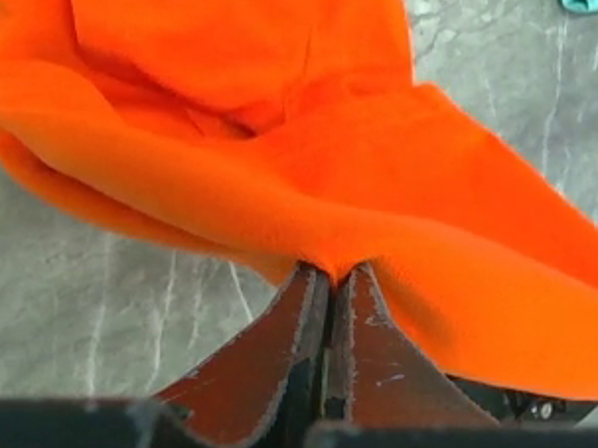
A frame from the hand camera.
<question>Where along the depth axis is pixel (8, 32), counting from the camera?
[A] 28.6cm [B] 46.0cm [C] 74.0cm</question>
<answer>[A] 28.6cm</answer>
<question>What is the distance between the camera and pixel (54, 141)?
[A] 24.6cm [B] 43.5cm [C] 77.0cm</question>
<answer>[A] 24.6cm</answer>
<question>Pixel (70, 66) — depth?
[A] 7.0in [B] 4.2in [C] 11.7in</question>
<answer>[C] 11.7in</answer>
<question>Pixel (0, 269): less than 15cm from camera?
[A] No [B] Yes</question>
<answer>[A] No</answer>
